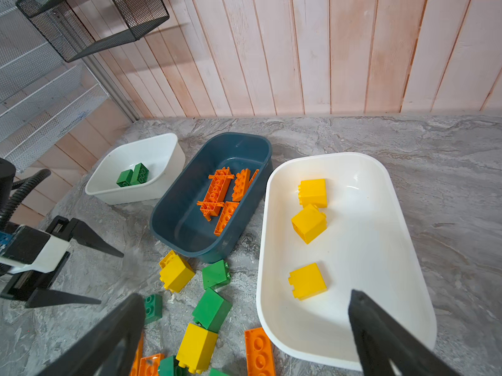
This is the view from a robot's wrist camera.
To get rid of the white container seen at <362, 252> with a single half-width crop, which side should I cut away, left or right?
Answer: right
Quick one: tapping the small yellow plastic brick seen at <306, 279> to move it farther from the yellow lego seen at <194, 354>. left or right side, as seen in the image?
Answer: left
